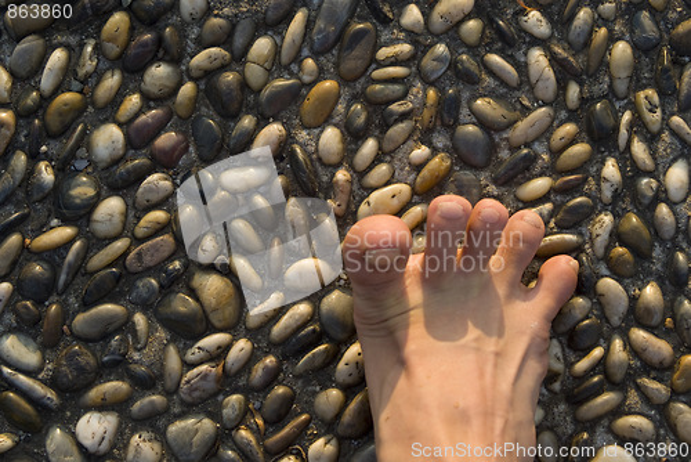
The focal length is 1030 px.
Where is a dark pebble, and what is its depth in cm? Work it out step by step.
Position in the image: (357, 50)
Edge pixels: (347, 79), (366, 22)
Size in the image = √((366 - 347)² + (79 - 22)²) = 60 px
True size ≈ 2.8 cm
Depth = focal length × true size / size in the image = 1030 × 2.8 / 60 = 48.1 cm
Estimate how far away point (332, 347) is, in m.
0.473
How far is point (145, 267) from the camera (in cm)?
47.4
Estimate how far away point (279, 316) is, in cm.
47.5
